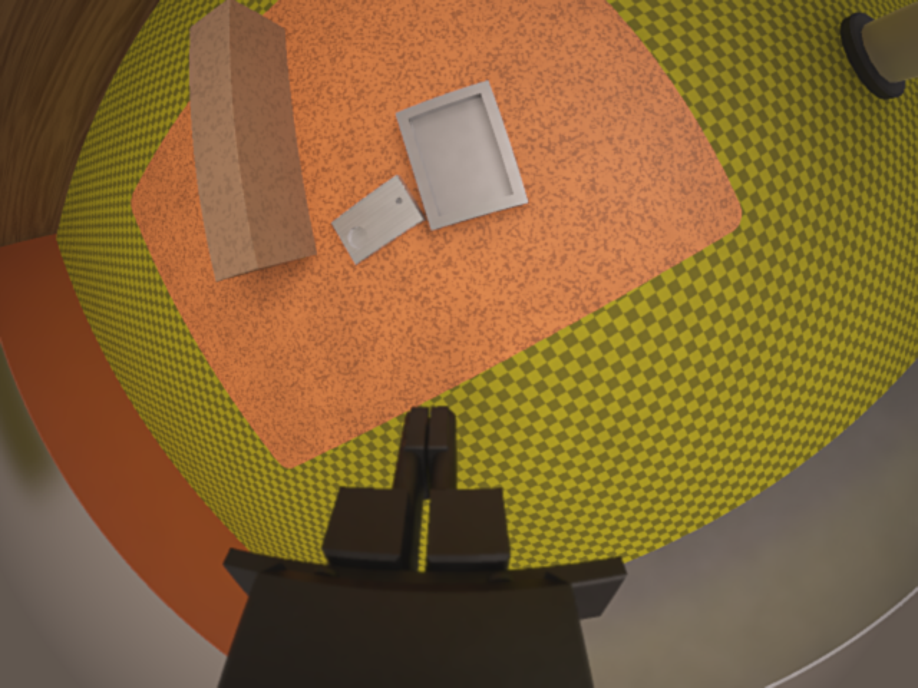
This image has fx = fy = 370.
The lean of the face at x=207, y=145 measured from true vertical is 90°.
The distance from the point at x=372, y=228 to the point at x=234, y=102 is 14.4 cm.
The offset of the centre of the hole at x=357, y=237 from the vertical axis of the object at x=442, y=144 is 10.0 cm.
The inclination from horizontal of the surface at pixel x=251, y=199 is 89°.
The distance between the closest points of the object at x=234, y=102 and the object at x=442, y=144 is 9.5 cm.
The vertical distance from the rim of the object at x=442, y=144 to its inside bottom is 0.8 cm.
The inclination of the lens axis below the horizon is 68°.
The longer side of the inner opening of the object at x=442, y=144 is 7.7 cm.
